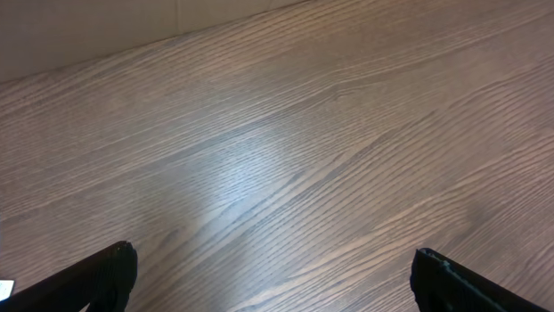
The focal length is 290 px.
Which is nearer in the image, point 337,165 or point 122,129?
point 122,129

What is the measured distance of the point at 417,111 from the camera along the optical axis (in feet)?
1.596

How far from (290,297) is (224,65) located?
33.7 centimetres

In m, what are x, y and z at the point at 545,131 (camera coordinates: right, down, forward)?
(0.506, -0.046, 0.541)

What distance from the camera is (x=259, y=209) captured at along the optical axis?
1.292 ft

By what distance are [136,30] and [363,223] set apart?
0.404 m

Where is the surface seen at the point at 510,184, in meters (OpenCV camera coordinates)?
(0.406, 0.049, 0.497)

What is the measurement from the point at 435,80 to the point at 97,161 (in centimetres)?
54.6

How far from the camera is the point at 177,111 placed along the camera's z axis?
39.8 cm

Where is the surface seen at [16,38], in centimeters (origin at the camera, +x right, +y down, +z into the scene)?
(-26.9, -12.1, 29.5)

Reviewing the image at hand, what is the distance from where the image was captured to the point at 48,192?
343 mm

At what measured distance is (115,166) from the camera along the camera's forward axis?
1.198 ft

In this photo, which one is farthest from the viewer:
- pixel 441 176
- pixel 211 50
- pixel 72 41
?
pixel 441 176

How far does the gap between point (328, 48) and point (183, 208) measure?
0.334 m

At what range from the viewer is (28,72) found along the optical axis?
353 mm

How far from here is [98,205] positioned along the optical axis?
0.352 meters

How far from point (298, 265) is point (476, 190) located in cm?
32.8

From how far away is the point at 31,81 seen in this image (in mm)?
363

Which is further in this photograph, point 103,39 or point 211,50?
point 211,50

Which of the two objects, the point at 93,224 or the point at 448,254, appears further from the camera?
the point at 448,254

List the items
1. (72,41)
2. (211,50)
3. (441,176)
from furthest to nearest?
(441,176)
(211,50)
(72,41)

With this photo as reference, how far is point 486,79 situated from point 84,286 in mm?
665

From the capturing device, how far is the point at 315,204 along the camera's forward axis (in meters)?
0.413
